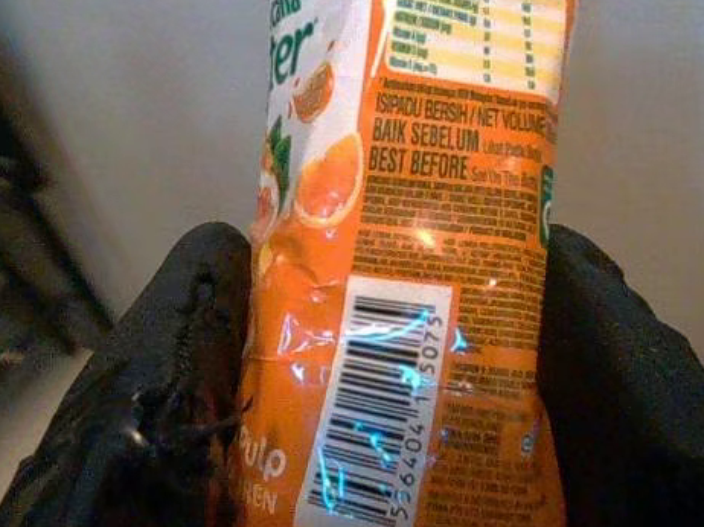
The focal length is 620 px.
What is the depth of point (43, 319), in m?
0.89
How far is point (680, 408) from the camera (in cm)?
6.0
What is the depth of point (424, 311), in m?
0.07
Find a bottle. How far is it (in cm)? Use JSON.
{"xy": [410, 185], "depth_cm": 6.9}
